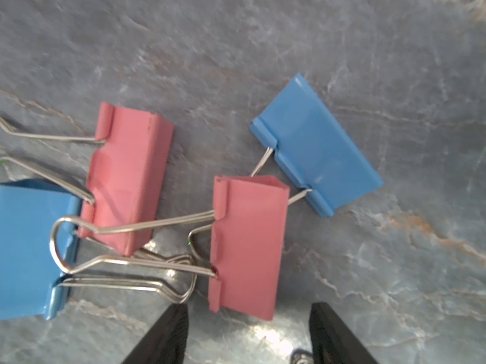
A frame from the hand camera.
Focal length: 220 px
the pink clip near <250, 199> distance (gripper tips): 5 centimetres
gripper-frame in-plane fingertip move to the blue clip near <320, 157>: 3 centimetres to the right, 6 centimetres up
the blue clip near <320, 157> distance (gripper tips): 7 centimetres
